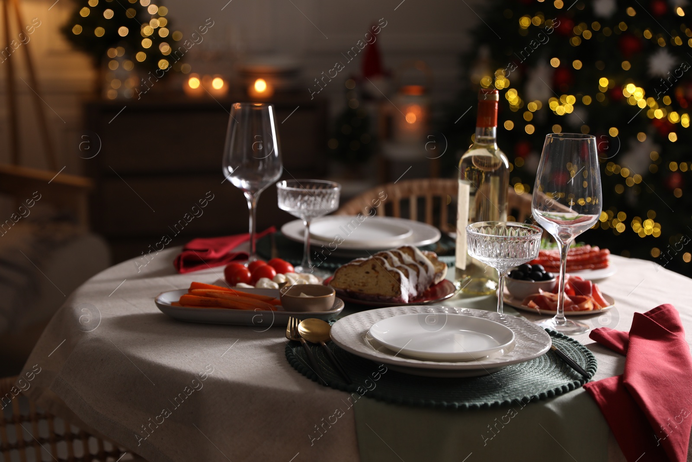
Please estimate how far the wine bottle @ [481, 194] lies from the serving platter @ [240, 315]. Write numbers in words.
forty centimetres

What is the distance between the stemmed wine glass @ [567, 204] and the green woven placemat @ [454, 389], measured point to point? Write numbers in words.
thirty-two centimetres

Report the depth value at the white dinner plate @ [485, 365]. Write numbers in words.
one hundred fourteen centimetres

Has the spot at [570, 171] got more than 100 centimetres of space between it and the camera?
yes

